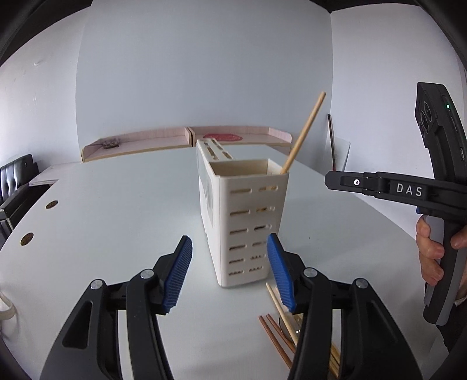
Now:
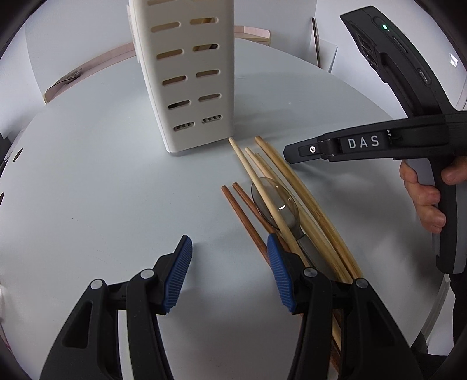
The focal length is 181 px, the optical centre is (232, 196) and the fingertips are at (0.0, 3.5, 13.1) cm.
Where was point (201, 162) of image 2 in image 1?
[244, 296]
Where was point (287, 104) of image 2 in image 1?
[307, 240]
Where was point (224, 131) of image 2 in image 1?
[262, 276]
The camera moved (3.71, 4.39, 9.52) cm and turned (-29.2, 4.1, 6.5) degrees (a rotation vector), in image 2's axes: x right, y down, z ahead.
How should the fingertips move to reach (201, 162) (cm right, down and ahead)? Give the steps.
Same point in image 1: (244, 296)
Lens distortion: too large to triangulate
Depth by eye ≈ 17.1 cm
Right of the camera = (x − centre x) × depth ÷ focal length = (201 − 232) × 17.1 ÷ 181 = -2.9 cm
Down from the camera = (y − centre y) × depth ÷ focal length = (162 − 196) × 17.1 ÷ 181 = -3.2 cm
From the fingertips = (right, down, depth) − fingertips = (-2.9, -3.2, 17.1) − (0.0, 3.5, 13.1) = (-2.9, -6.7, 4.0) cm
Is that point where the fingertips would close? no
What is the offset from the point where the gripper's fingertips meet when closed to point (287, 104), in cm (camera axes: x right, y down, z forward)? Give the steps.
Same point in image 1: (307, 240)
Lens distortion: too large to triangulate
Depth by eye ≈ 24.6 cm
Right of the camera ≈ 8.6 cm
Down from the camera ≈ -14.3 cm
From the fingertips = (right, down, depth) − fingertips = (8.6, -14.3, 24.6) − (0.0, 3.5, 13.1) = (8.6, -17.8, 11.5) cm
Is that point where the fingertips would close? no
